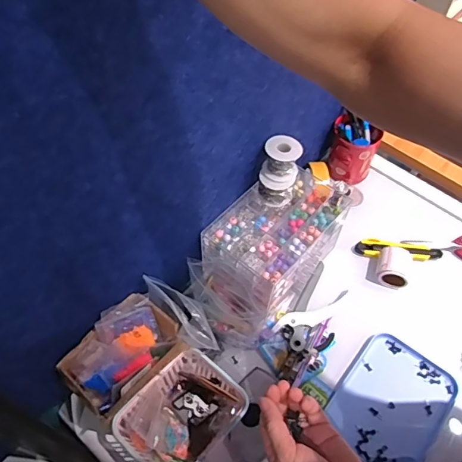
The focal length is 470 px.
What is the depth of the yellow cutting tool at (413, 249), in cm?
85.8
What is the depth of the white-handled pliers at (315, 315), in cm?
77.5
